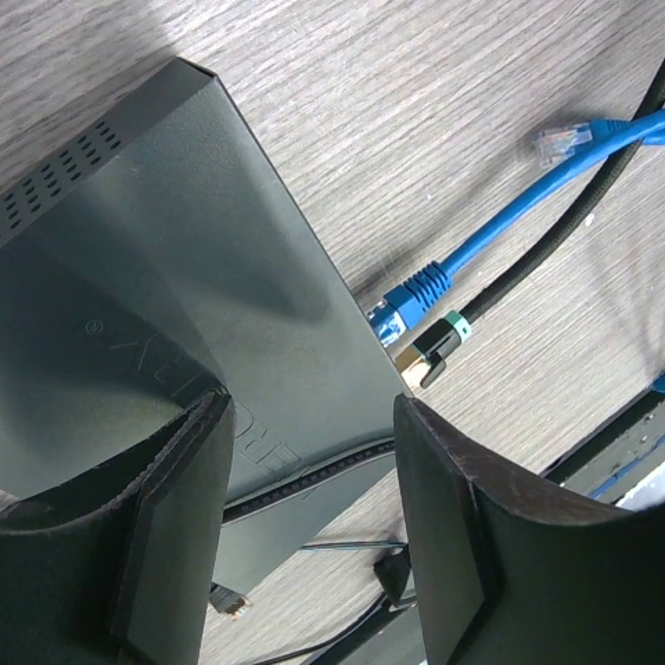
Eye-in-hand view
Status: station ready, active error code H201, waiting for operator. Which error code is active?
The active error code is H201.

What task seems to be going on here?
The robot seems to be handling network cables next to a dark metal box.

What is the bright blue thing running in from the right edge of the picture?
A network cable

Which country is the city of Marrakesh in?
Morocco

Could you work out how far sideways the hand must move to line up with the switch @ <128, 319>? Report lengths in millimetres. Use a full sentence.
The arm's lateral step to align the jaws with the switch @ <128, 319> is 41 millimeters to the left.

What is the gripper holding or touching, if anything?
A thin black cable

